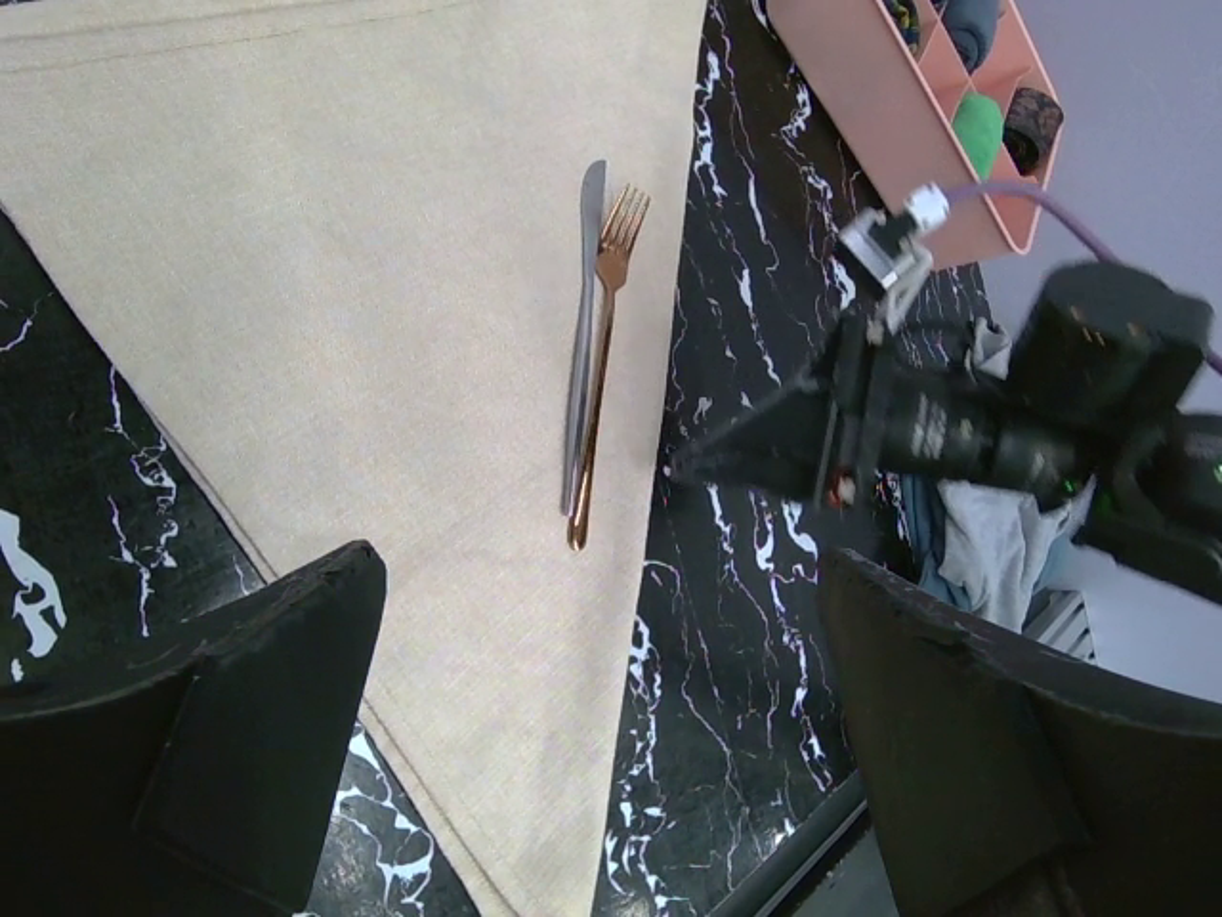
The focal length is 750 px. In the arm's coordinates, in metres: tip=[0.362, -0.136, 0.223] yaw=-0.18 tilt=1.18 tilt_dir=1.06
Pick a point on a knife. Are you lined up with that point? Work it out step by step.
Knife: at (596, 176)
Going straight down, the gripper lands at: (294, 584)
Gap right in the image: about 0.148 m
Gap up in the image: about 0.244 m
Image right, in the arm's axes = (cos(yaw), sin(yaw)) = (cos(-0.18), sin(-0.18)) = (0.984, -0.179)
Image up, in the arm's axes = (-sin(yaw), cos(yaw)) = (0.179, 0.984)
Move = gap right * image right + gap up * image up = 0.148 * (0.984, -0.179) + 0.244 * (0.179, 0.984) = (0.189, 0.214) m
Goal = tip + move = (0.362, -0.136) + (0.189, 0.214) = (0.551, 0.078) m
Distance to move = sqrt(0.189^2 + 0.214^2) = 0.286 m
Lined up (within 0.02 m)? 0.286 >= 0.02, so no
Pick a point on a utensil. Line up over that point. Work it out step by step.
Utensil: at (621, 230)
Going straight down, the gripper lands at: (294, 584)
Gap right in the image: about 0.167 m
Gap up in the image: about 0.216 m
Image right, in the arm's axes = (cos(yaw), sin(yaw)) = (cos(-0.18), sin(-0.18)) = (0.984, -0.179)
Image up, in the arm's axes = (-sin(yaw), cos(yaw)) = (0.179, 0.984)
Move = gap right * image right + gap up * image up = 0.167 * (0.984, -0.179) + 0.216 * (0.179, 0.984) = (0.203, 0.183) m
Goal = tip + move = (0.362, -0.136) + (0.203, 0.183) = (0.565, 0.047) m
Distance to move = sqrt(0.203^2 + 0.183^2) = 0.273 m
Lined up already (within 0.02 m)? 0.273 >= 0.02, so no
